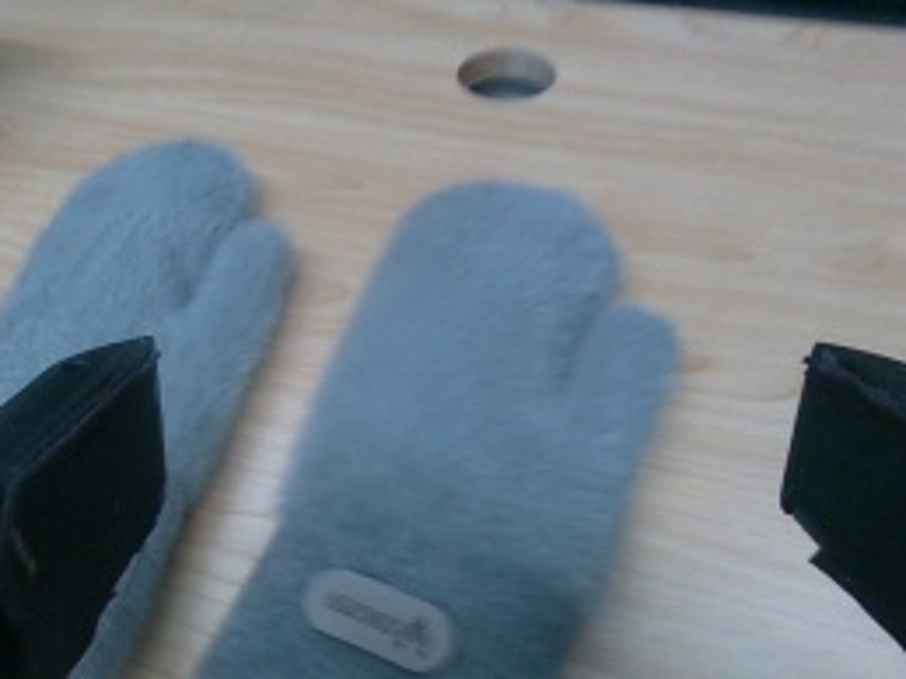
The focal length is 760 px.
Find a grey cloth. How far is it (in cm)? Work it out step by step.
Location: (498, 376)
Endpoints: (306, 436), (611, 566)
Span in the image = √((611 - 306)² + (566 - 436)²) = 332 px
Actual span ≈ 9.2 cm
Distance from the camera = focal length · actual span / span in the image = 760 · 9.2 / 332 = 21.1 cm
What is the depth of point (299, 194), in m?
0.334
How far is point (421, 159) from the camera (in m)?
0.344
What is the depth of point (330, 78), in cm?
39.5
